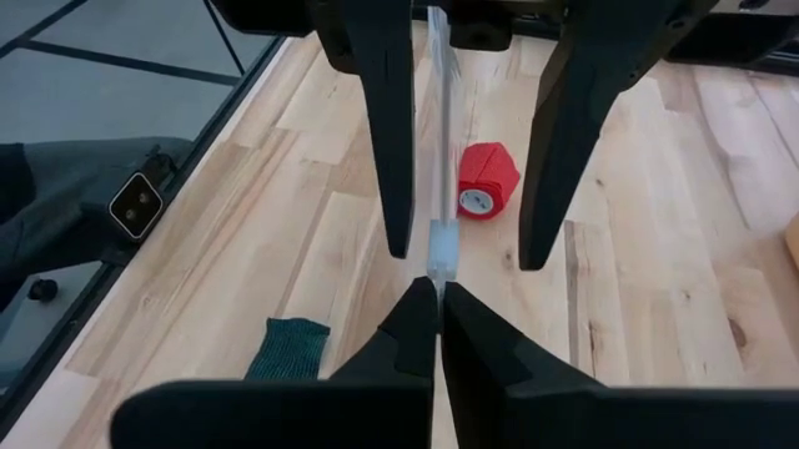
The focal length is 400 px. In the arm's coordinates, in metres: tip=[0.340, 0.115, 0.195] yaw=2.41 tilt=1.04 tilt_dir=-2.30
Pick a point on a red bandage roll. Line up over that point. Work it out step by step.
Red bandage roll: at (490, 175)
Where the gripper would land: (415, 445)
Error right in the picture ~ 0.063 m
Error up in the picture ~ 0.193 m
Picture right, in the arm's axes = (cos(yaw), sin(yaw)) = (cos(2.41), sin(2.41)) = (-0.744, 0.668)
Picture up, in the arm's axes = (-sin(yaw), cos(yaw)) = (-0.668, -0.744)
Move = error right * picture right + error up * picture up = 0.063 * (-0.744, 0.668) + 0.193 * (-0.668, -0.744) = (-0.176, -0.102) m
Goal = tip + move = (0.340, 0.115) + (-0.176, -0.102) = (0.164, 0.013) m
Distance to move = sqrt((-0.176)**2 + (-0.102)**2) = 0.203 m
Already lined up (within 0.02 m)? 0.203 >= 0.02, so no
